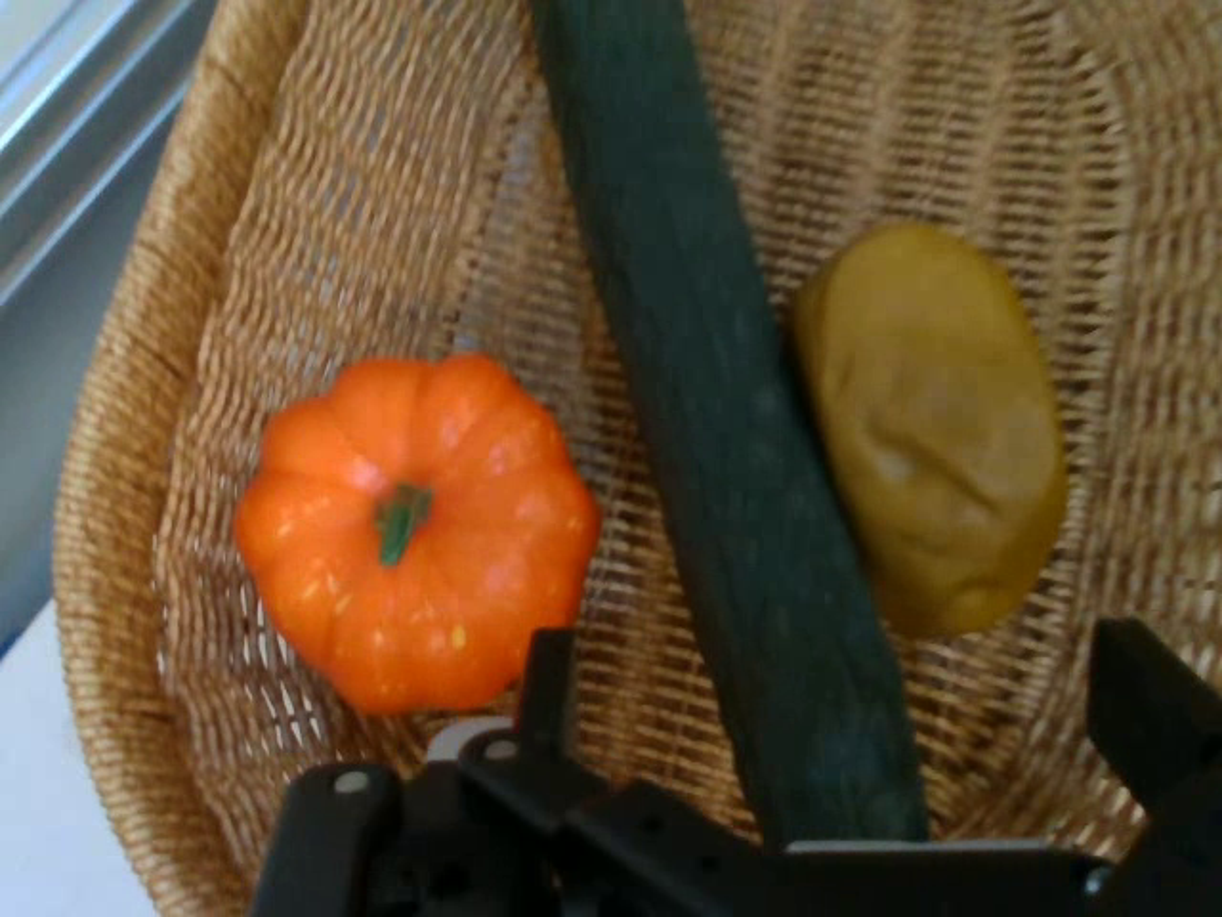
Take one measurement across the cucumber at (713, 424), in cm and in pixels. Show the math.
Actual size ≈ 3.2 cm
Opposite edges: (648, 444), (793, 401)
Apparent size = √((793 − 648)² + (444 − 401)²) = 151 px
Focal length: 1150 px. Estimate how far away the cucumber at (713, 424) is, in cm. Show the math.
Depth = focal length × actual size / apparent size = 1150 × 3.2 / 151 = 24.4 cm
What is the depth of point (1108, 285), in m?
0.286
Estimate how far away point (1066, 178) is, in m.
0.296
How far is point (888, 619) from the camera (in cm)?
25.2
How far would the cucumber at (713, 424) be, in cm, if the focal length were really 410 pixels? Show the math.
Depth = focal length × actual size / apparent size = 410 × 3.2 / 151 = 8.7 cm
